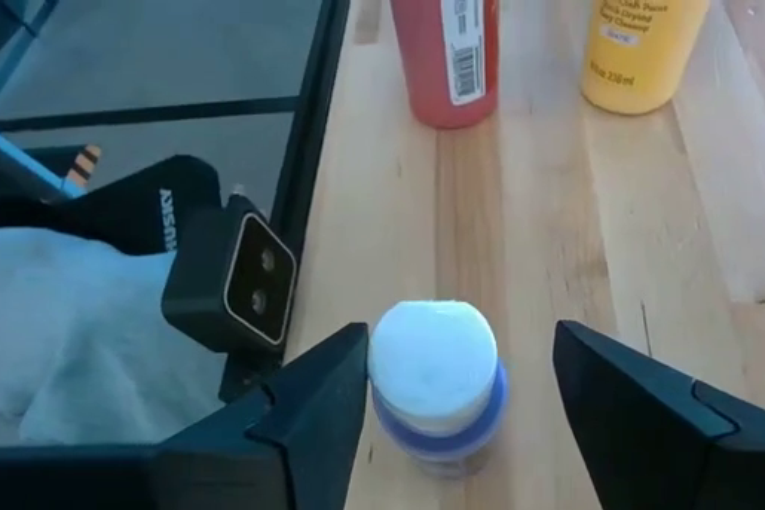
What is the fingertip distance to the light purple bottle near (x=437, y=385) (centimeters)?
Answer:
Around 1.7cm.
